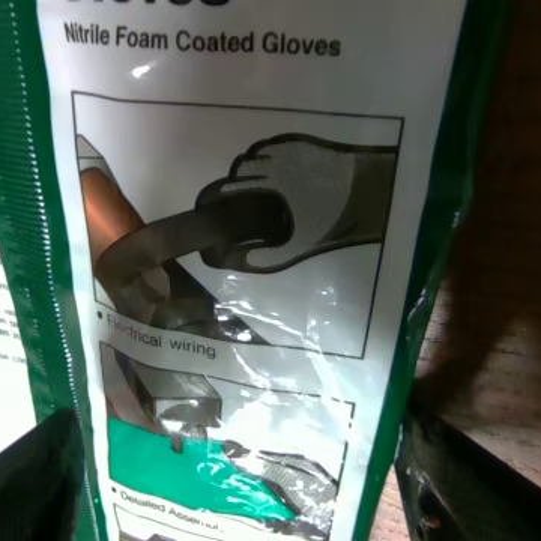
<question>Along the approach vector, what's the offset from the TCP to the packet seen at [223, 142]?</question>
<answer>The packet seen at [223, 142]: 0.7 centimeters.</answer>
